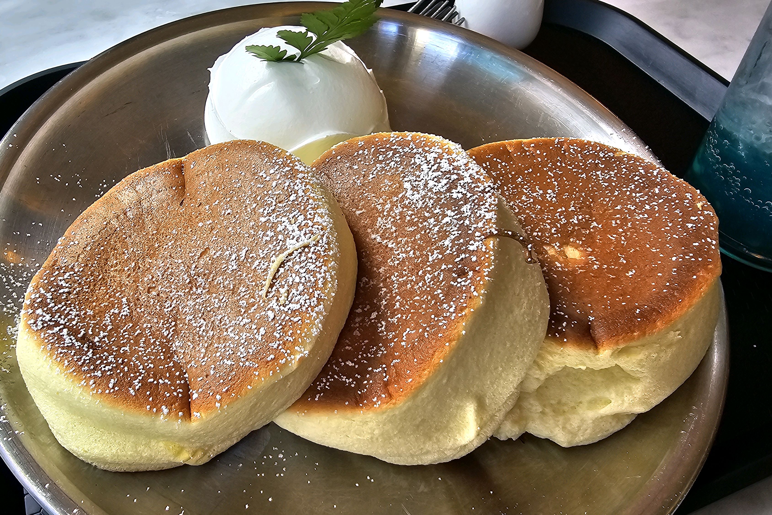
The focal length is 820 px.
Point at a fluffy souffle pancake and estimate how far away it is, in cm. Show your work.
Position in the image: (187, 307)
Endpoints: (51, 428), (322, 187)
Span in the image = √((322 - 51)² + (428 - 187)²) = 363 px
Real span ≈ 10.5 cm
Distance from the camera = focal length × real span / span in the image = 820 × 10.5 / 363 = 23.7 cm
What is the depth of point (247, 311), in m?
0.234
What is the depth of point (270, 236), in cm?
24.3
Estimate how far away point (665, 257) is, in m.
0.247
